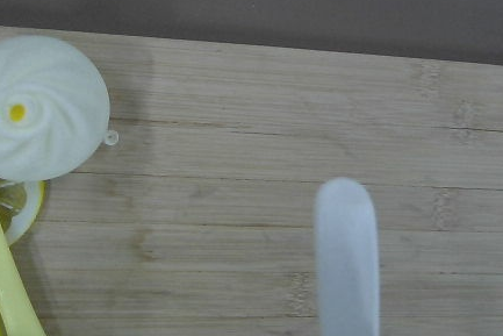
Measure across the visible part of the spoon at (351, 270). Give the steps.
Real size ≈ 1.7 cm
Opposite edges: (316, 272), (379, 270)
Size in the image = √((379 − 316)² + (272 − 270)²) = 63 px
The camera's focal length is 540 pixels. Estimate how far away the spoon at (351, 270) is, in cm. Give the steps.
Depth = focal length × real size ÷ size in the image = 540 × 1.7 ÷ 63 = 14.6 cm
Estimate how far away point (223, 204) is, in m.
0.255
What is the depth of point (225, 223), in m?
0.256
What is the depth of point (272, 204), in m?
0.259
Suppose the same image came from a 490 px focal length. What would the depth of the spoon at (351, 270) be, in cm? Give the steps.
Depth = focal length × real size ÷ size in the image = 490 × 1.7 ÷ 63 = 13.2 cm
